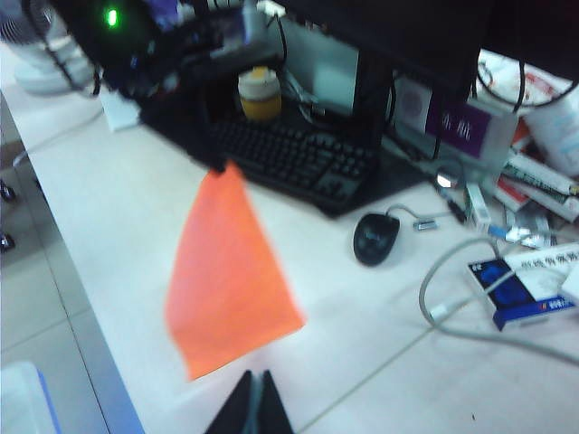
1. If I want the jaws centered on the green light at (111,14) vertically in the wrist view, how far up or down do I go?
Up 0.052 m.
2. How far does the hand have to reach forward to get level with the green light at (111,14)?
Approximately 0.249 m.
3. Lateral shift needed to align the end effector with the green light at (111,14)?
Left 0.122 m.
